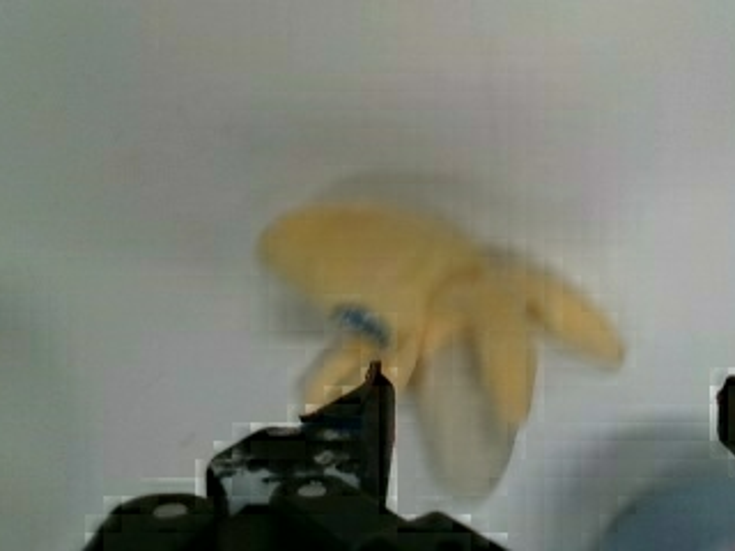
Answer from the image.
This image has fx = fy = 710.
Prompt: Which is at less depth: point column 198, row 503 or point column 403, row 76?
Response: point column 198, row 503

Prompt: Camera-to-point column 304, row 311 range? Round it. Don't use digits.
Response: ten inches

Prompt: distance from camera to point column 545, row 49? Round it. Don't use digits.
Response: ten inches

Prompt: Please tell me the depth of point column 658, row 423 as seen from the camera. Round it. Don't use digits.
Response: nine inches

Prompt: From where this photo was taken, how far away is point column 462, row 40? Round it. Don't use digits.
Response: ten inches

Prompt: Depth reading at point column 476, row 152? Round it. Don't use digits.
Response: ten inches

